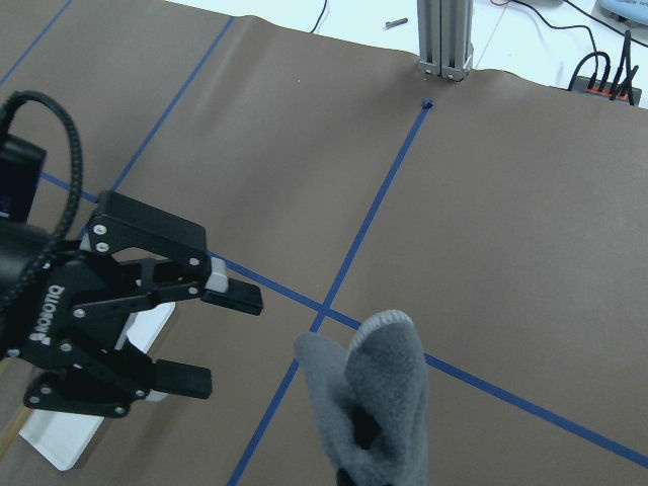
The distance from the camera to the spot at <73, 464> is 573 millimetres.
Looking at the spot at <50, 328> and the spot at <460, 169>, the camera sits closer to the spot at <50, 328>.
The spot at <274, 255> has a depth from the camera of 624 millimetres.
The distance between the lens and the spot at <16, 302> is 244 millimetres.
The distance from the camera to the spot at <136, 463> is 557 millimetres.
